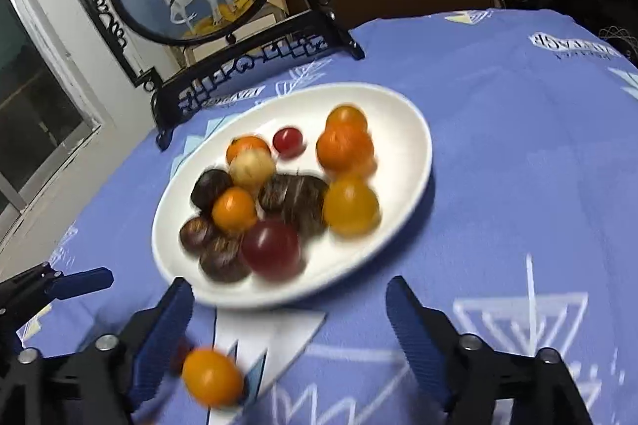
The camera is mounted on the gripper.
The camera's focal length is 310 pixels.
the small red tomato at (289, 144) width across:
2.9 cm
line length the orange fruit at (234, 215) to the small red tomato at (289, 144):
9.7 cm
